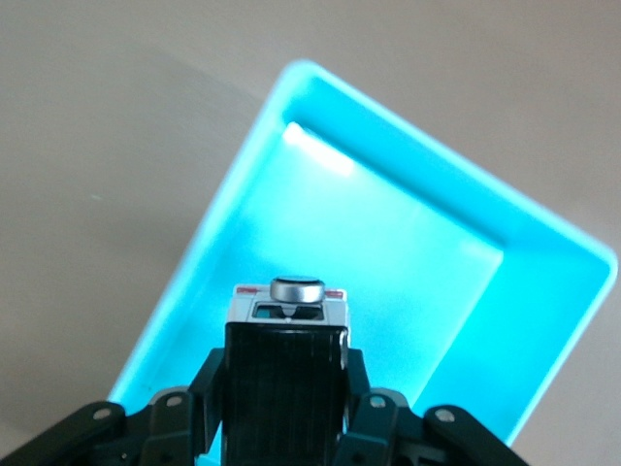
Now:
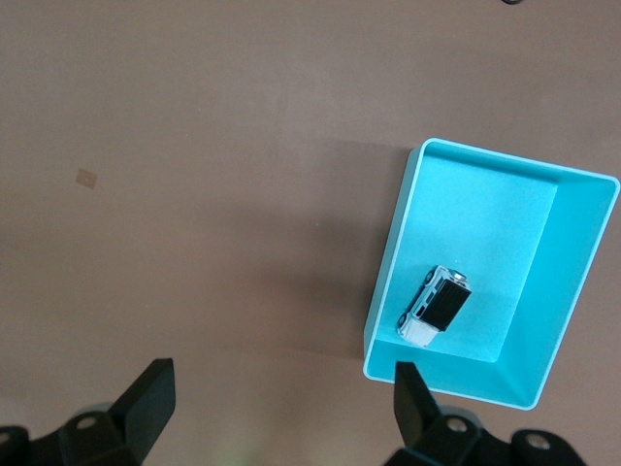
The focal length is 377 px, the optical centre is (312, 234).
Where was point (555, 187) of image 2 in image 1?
[500, 254]
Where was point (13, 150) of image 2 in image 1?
out of view
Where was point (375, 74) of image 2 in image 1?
out of view
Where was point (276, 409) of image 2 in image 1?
out of view
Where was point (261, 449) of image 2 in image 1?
out of view
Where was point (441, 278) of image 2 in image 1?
hidden
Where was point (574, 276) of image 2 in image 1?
[503, 414]
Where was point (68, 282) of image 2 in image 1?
out of view
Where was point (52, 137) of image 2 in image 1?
out of view
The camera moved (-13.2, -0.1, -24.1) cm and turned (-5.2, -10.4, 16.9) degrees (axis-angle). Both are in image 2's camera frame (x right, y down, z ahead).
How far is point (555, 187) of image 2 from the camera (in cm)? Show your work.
Match in image 1: (500, 254)
Lens distortion: small
Corrected for the turn = (500, 254) rotated by (5.2, 10.4, -16.9) degrees = (588, 147)
Shift in y = 147 - 187 = -40 px
Pixels from centre = 147 - 234 = -87 px
Depth = (focal length * move down - pixels from centre * move ahead) / shift = (377 * (-0.1) - (-87) * (-24.1)) / (-40) = (-37.7 - 2096.7) / (-40) = -2134.4 / (-40) = 53.4 cm
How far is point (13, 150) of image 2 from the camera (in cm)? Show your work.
Match in image 1: out of view, so can't triangulate
Estimated depth ≈ 55.4 cm
